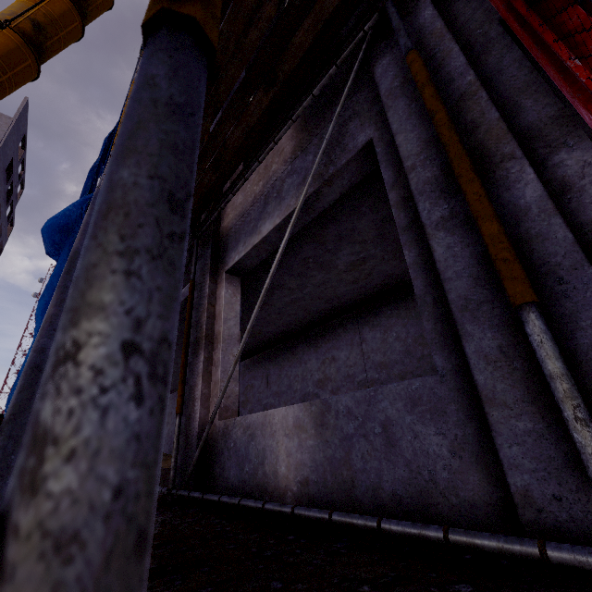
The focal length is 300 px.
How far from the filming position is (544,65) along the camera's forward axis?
4.80ft

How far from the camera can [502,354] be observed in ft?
4.74

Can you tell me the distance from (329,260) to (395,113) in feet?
10.5

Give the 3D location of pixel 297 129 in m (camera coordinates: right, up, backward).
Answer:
(0.02, 2.26, -4.00)

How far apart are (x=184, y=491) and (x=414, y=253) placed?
3414 mm

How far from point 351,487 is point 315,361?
20.7 feet

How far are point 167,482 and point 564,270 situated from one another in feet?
23.3

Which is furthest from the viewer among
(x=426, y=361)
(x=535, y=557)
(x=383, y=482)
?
(x=426, y=361)

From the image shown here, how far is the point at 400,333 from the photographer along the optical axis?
6523 mm

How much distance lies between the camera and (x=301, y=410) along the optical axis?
2643 mm

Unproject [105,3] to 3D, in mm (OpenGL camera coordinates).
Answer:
(-2412, 3715, -3756)

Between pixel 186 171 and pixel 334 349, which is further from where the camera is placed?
pixel 334 349

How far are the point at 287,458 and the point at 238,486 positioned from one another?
881 millimetres

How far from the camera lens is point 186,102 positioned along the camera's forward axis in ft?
1.01

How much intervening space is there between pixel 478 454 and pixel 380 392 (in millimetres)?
658

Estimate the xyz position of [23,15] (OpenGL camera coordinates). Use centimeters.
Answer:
(-255, 263, -277)

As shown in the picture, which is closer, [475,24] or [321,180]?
[475,24]

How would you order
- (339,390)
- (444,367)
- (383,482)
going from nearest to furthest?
1. (444,367)
2. (383,482)
3. (339,390)

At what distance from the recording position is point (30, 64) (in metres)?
2.75

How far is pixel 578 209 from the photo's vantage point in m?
1.48

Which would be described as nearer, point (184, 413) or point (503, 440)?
point (503, 440)

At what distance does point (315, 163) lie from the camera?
292cm

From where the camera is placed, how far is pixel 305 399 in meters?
8.30
